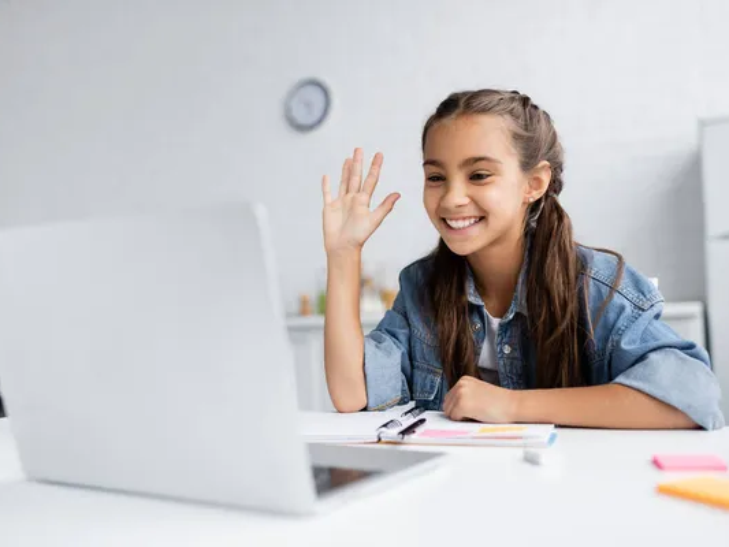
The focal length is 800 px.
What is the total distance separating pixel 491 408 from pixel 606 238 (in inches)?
92.2

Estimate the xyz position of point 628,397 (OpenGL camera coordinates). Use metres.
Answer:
(0.36, -0.17, -1.10)

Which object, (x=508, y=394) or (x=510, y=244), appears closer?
(x=508, y=394)

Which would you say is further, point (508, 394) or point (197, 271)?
point (508, 394)

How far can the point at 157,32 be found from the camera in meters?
4.28

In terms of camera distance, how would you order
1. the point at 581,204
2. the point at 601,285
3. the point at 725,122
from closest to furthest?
the point at 601,285 < the point at 725,122 < the point at 581,204

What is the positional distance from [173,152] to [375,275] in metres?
1.36

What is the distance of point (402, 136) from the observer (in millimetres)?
3671

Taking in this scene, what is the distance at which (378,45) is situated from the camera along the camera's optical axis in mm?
3717

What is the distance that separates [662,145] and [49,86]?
336 centimetres

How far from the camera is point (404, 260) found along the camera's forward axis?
3.67m

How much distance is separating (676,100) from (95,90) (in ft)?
9.94

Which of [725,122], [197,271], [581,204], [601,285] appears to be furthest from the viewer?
[581,204]

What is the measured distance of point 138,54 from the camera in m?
4.34

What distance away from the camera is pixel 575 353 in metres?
1.40

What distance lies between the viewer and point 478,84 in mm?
3492

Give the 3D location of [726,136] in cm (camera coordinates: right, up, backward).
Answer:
(124, 47, -278)

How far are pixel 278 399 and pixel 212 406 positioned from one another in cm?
7

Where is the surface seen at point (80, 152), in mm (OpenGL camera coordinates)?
(-1605, 683, -4498)

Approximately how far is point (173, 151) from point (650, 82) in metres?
2.38

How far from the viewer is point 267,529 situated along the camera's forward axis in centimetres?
59

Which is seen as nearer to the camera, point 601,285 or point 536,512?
point 536,512

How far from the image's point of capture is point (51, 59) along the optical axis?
4.61 m
